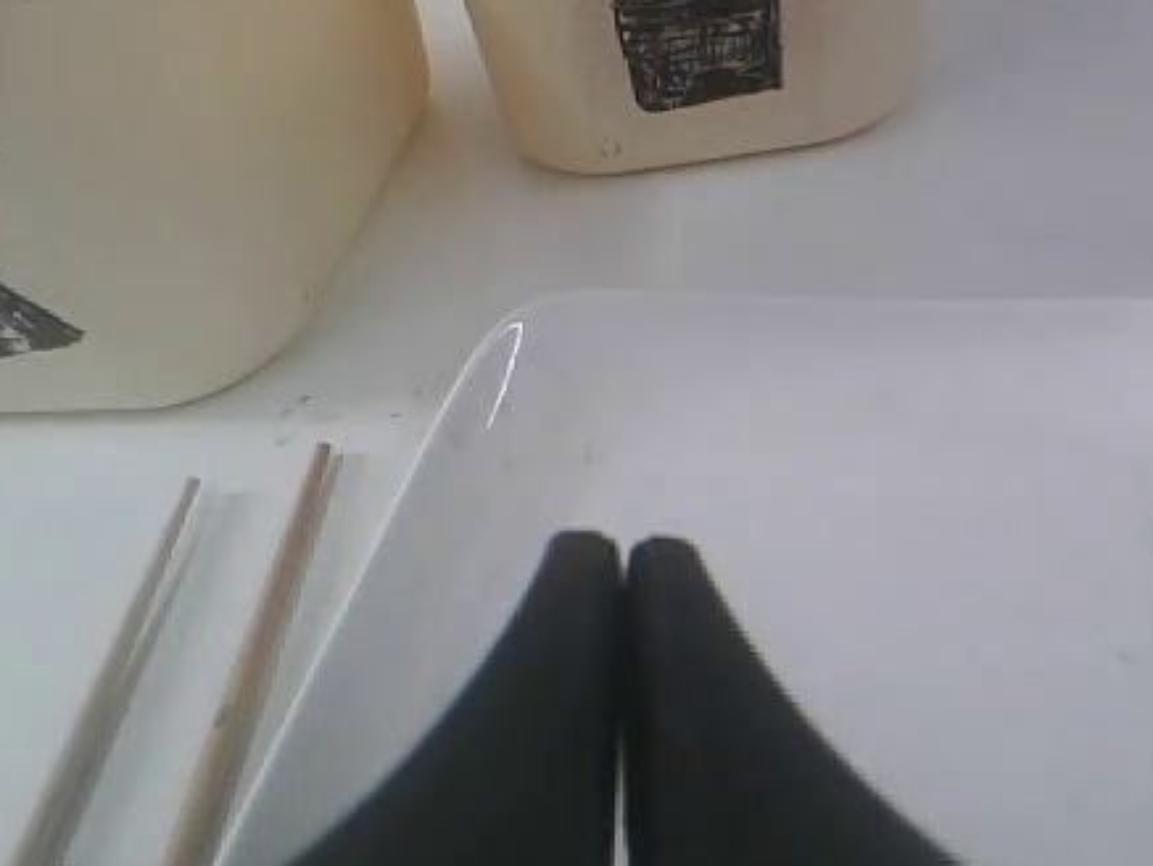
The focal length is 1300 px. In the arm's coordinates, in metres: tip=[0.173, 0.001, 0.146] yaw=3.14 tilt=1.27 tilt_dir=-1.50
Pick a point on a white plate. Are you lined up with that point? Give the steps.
White plate: at (964, 563)
Spot straight below the gripper: below the picture
Error right in the picture ≈ 0.052 m
Error up in the picture ≈ 0.125 m
Picture right, in the arm's axes = (cos(yaw), sin(yaw)) = (cos(3.14), sin(3.14)) = (-1.000, 0.002)
Picture up, in the arm's axes = (-sin(yaw), cos(yaw)) = (-0.002, -1.000)
Move = error right × picture right + error up × picture up = 0.052 × (-1.000, 0.002) + 0.125 × (-0.002, -1.000) = (-0.052, -0.125) m
Goal = tip + move = (0.173, 0.001) + (-0.052, -0.125) = (0.121, -0.124) m
Distance to move = √((-0.052)² + (-0.125)²) = 0.135 m
Lined up (within 0.02 m)? 0.135 ≥ 0.02, so no
